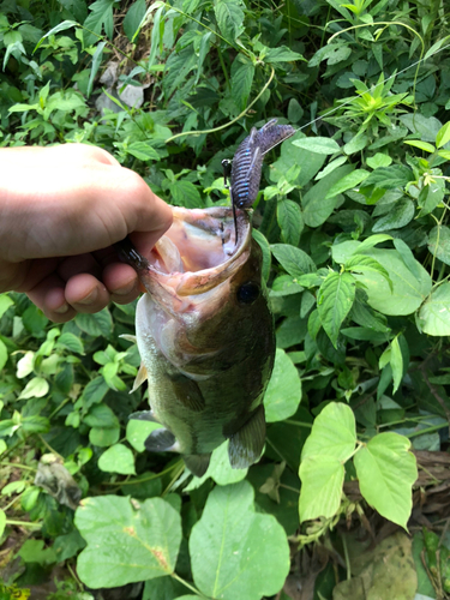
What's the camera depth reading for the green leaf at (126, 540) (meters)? About 0.625m
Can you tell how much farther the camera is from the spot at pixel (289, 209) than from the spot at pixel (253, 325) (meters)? About 0.173m
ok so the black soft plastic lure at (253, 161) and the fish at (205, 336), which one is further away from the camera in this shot The fish
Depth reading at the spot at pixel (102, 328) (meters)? About 0.678m
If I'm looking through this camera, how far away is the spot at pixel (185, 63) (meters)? About 0.623m
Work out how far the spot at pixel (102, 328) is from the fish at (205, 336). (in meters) About 0.323m
